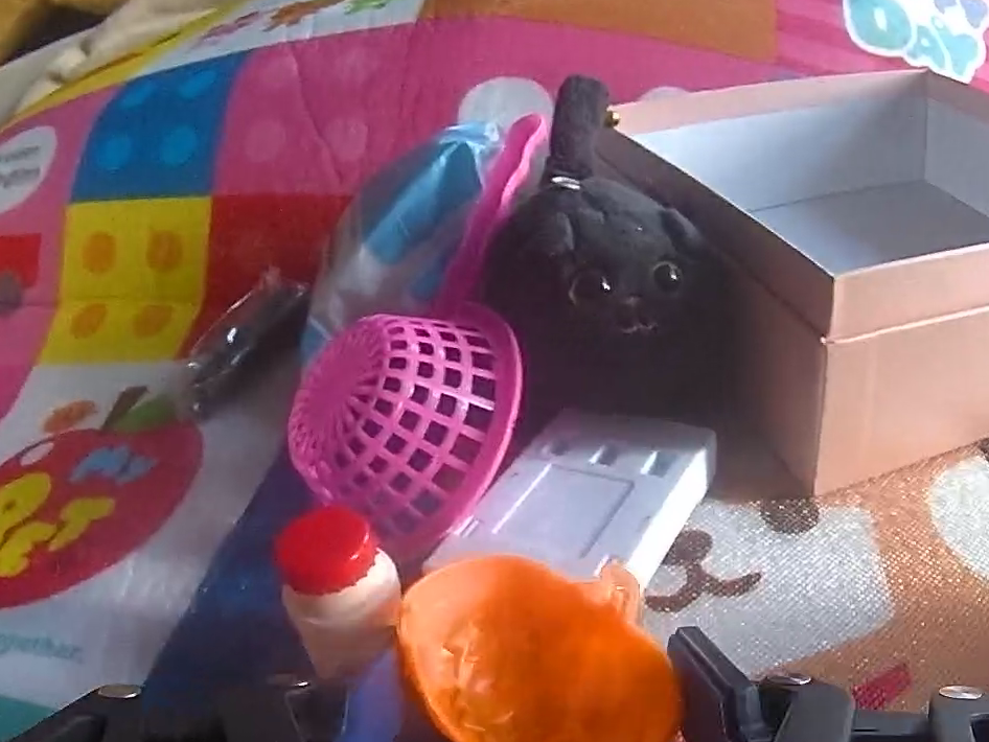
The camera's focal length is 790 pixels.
1. To keep the part of the pink box near (953, 267) in the shot while discarding one half, right or left, which half goes?
Left
2. Scanning the photo from its left edge to its right, does the centre come before or after the red cap near (321, 550)?
After
